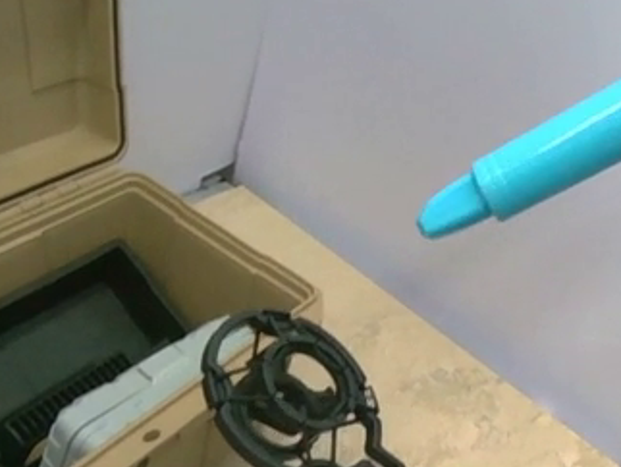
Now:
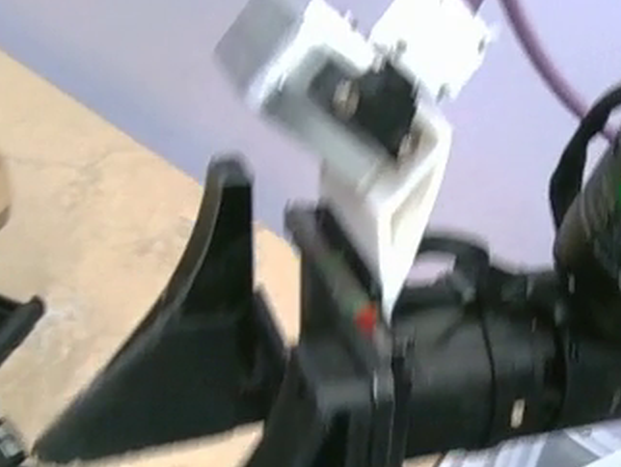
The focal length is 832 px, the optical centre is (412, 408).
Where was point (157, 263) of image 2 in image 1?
[415, 398]
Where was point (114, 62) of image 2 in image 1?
[401, 249]
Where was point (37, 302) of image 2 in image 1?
hidden
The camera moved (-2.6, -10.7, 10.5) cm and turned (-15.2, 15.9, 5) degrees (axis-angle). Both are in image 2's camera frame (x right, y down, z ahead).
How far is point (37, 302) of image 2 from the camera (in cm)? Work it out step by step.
Match in image 1: hidden, so can't triangulate
Depth ≈ 50.3 cm
